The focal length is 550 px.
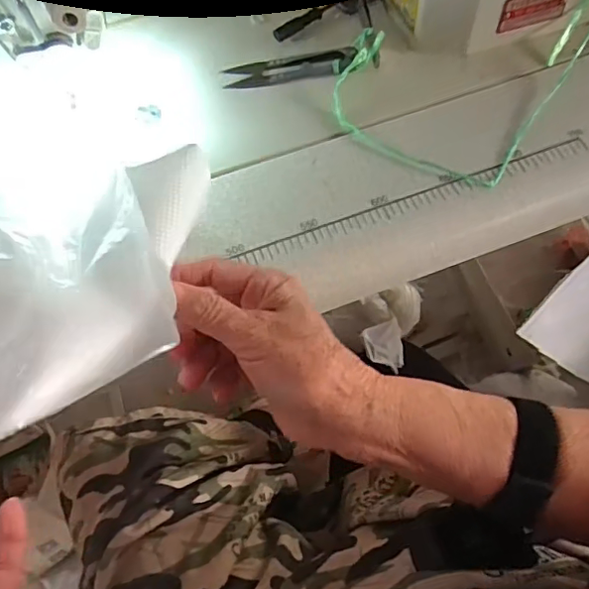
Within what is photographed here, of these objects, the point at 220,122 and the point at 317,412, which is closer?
the point at 317,412

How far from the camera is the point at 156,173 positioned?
306 millimetres

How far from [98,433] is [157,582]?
158 mm

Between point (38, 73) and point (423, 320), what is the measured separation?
0.753 m

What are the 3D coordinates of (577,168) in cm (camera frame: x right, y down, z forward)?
(19.1, -8.5, 36.7)

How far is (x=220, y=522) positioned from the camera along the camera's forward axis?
0.461 metres

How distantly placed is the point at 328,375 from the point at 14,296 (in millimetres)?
142

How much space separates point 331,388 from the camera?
0.259 meters

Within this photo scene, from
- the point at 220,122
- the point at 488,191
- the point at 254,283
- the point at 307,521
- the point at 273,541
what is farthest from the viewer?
the point at 307,521

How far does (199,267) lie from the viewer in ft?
1.010

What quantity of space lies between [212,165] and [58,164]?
0.096 meters

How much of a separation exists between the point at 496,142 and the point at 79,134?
0.283m

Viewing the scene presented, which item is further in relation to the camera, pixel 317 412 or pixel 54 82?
pixel 54 82

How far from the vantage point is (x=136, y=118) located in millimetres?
410

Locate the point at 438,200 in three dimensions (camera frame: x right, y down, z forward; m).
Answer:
(0.095, -0.061, 0.360)

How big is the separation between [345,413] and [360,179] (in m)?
0.173

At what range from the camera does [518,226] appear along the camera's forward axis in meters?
0.369

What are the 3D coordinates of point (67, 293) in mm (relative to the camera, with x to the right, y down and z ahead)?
(-97, 0, 245)

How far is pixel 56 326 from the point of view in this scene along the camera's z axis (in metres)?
0.231

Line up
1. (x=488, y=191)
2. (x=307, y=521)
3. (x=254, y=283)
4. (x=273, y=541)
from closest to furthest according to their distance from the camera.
(x=254, y=283) → (x=488, y=191) → (x=273, y=541) → (x=307, y=521)

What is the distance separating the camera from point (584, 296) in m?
0.459

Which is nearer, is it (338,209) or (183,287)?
(183,287)

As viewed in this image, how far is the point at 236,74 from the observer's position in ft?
1.392
